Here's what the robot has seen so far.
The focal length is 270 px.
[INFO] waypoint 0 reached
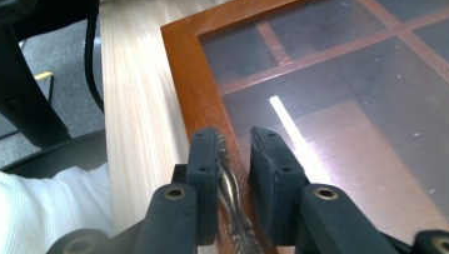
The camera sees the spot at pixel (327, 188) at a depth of 74 millimetres.
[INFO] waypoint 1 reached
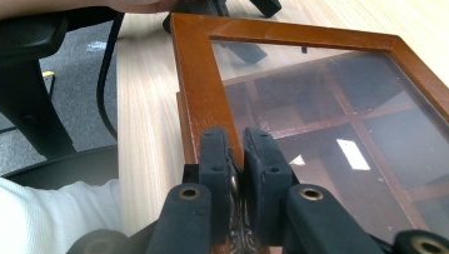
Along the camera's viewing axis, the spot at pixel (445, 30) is 326 millimetres out.
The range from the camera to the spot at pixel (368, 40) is 266 millimetres.
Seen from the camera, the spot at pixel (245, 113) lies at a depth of 182 millimetres.
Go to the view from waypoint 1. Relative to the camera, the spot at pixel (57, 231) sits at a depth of 283 millimetres.
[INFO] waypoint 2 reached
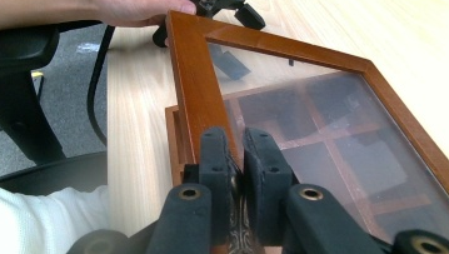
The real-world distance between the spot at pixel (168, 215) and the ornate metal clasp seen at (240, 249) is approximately 41 millimetres.
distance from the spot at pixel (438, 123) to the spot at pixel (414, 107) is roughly 27 millimetres
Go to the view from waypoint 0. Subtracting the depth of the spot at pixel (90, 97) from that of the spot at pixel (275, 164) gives -1094 millimetres.
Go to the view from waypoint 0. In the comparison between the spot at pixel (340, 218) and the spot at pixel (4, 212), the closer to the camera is the spot at pixel (340, 218).
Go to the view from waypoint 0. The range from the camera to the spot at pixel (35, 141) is 419 millimetres.
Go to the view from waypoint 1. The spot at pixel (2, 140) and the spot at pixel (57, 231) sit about 1128 millimetres from each other.
